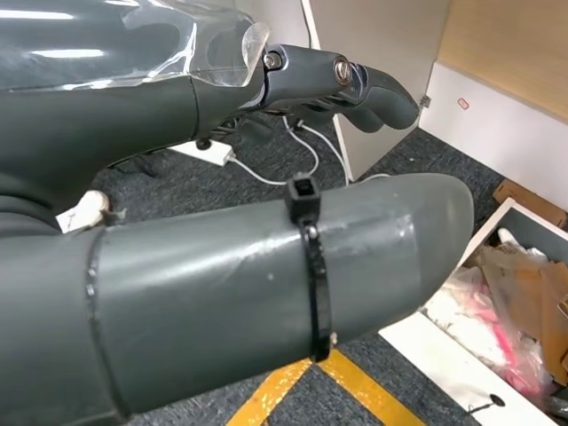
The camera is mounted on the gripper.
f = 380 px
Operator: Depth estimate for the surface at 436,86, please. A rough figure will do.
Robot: 87 centimeters.
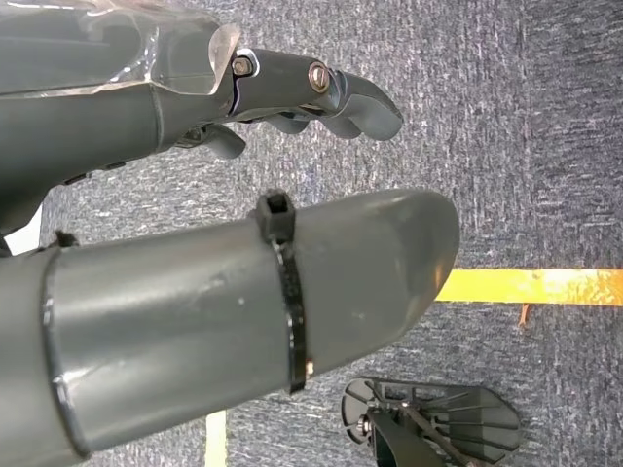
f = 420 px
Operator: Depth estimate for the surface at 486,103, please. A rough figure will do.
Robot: 60 centimeters.
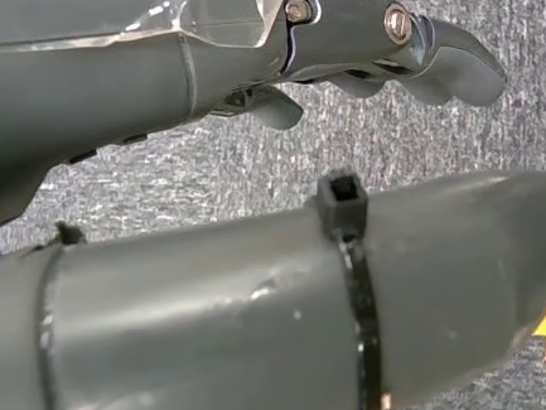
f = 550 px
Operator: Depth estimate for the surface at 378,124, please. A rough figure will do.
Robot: 70 centimeters.
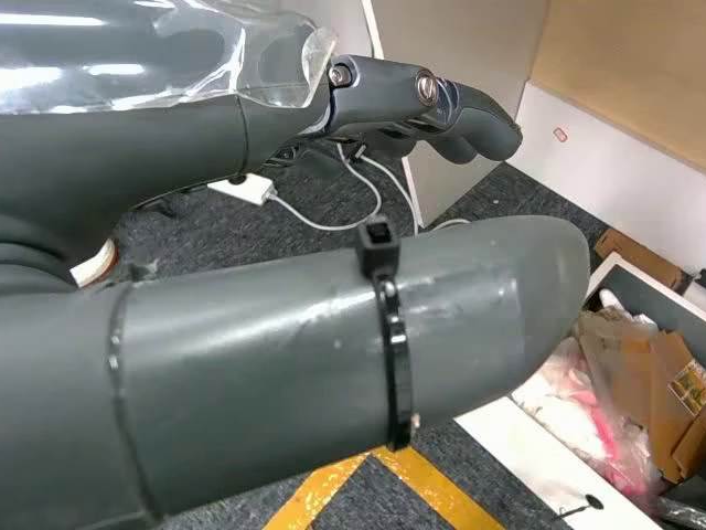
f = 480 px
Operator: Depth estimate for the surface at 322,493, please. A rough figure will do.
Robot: 66 centimeters.
